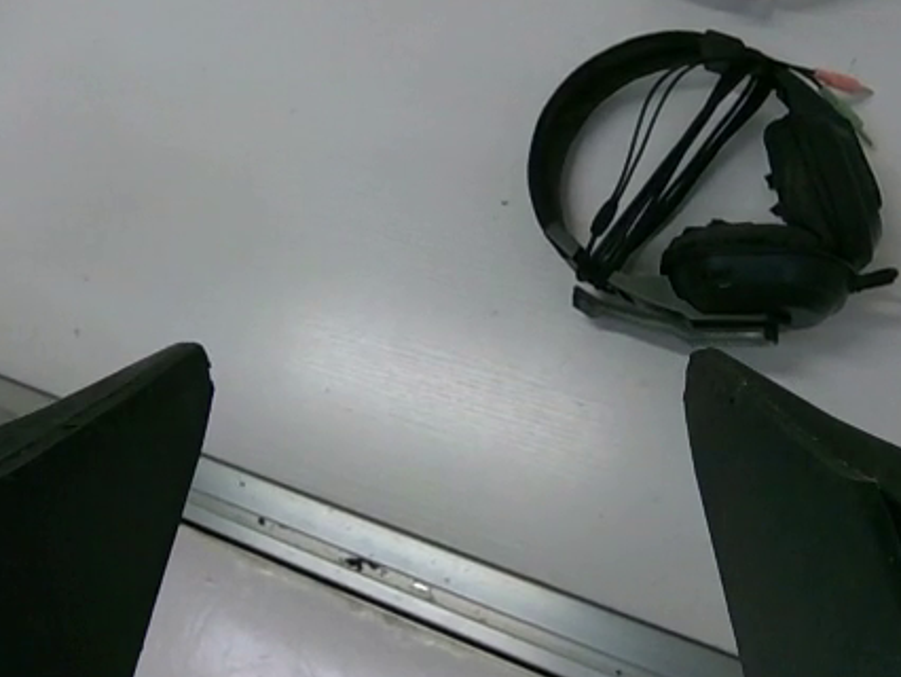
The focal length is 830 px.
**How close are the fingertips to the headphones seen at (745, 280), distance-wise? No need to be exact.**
The headphones seen at (745, 280) is 29 centimeters away.

